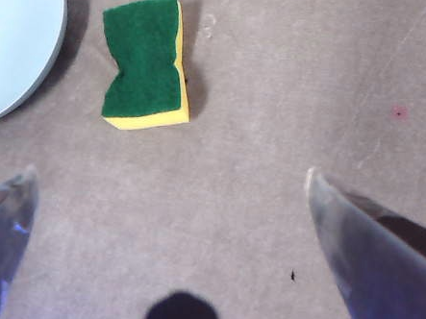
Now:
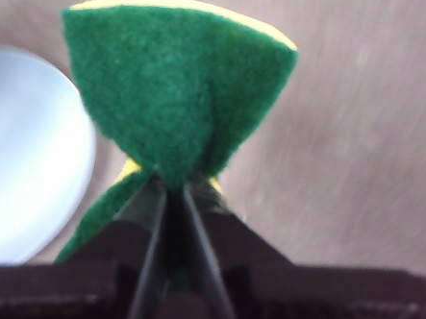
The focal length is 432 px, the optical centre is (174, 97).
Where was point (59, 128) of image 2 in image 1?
[44, 0]
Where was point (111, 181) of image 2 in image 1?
[95, 30]
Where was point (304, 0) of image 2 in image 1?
out of view
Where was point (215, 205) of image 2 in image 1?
on the gripper
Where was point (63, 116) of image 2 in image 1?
out of view
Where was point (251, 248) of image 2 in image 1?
on the gripper
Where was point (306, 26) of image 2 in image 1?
out of view
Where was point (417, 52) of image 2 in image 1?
out of view
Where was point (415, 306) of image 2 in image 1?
on the gripper
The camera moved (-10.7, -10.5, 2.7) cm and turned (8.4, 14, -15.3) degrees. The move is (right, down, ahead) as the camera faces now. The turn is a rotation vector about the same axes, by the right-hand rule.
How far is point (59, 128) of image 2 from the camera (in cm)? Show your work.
Match in image 1: (44, 0)
Lens distortion: small
With the camera's turn undone = (44, 0) rotated by (-8.4, -14, 15.3) degrees = (-50, 10)
Shift in y = 10 − 128 = -118 px
Pixels from centre = 10 − 97 = -87 px
Depth = (focal length × move down − pixels from centre × move ahead) / shift = (432 × (-10.5) − (-87) × 2.7) / (-118) = (-4536 − (-234.9)) / (-118) = -4301.1 / (-118) = 36.5 cm
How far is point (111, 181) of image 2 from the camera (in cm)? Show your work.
Match in image 1: (95, 30)
Lens distortion: small
With the camera's turn undone = (95, 30) rotated by (-8.4, -14, 15.3) degrees = (-4, 57)
Shift in y = 57 − 181 = -124 px
Pixels from centre = 57 − 97 = -40 px
Depth = (focal length × move down − pixels from centre × move ahead) / shift = (432 × (-10.5) − (-40) × 2.7) / (-124) = (-4536 − (-108)) / (-124) = -4428 / (-124) = 35.7 cm
